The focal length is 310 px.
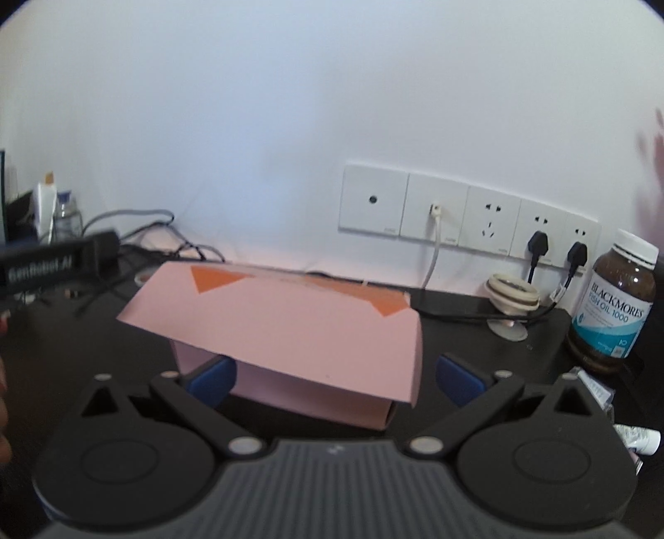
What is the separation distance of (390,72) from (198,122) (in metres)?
0.287

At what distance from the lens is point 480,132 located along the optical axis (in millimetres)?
346

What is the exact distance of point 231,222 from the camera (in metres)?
0.444

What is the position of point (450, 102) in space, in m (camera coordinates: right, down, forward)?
(0.155, -0.239, 0.337)

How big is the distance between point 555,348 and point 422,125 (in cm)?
33.6

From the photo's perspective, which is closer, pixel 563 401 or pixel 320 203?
pixel 563 401

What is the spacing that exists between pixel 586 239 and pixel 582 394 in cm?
45.8

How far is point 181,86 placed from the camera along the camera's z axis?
365mm

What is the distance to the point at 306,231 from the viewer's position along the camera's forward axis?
435mm

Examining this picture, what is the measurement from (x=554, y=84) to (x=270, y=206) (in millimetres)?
471

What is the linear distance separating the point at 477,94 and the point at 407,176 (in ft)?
0.521

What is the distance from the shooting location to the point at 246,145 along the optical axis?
396 mm

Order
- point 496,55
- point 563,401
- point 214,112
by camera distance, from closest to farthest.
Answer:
point 563,401 → point 496,55 → point 214,112

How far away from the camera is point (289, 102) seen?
366 millimetres

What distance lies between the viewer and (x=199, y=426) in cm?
6.1

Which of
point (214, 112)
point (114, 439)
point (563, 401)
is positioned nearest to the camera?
point (114, 439)

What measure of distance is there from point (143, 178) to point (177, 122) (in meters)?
0.116

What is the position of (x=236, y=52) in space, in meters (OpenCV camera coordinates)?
(-0.142, -0.336, 0.339)

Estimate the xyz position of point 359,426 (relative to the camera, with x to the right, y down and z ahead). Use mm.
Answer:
(18, 102, 200)

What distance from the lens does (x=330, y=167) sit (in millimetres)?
395

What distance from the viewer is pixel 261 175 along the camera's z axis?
0.411 m

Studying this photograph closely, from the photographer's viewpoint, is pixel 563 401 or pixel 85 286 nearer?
pixel 563 401
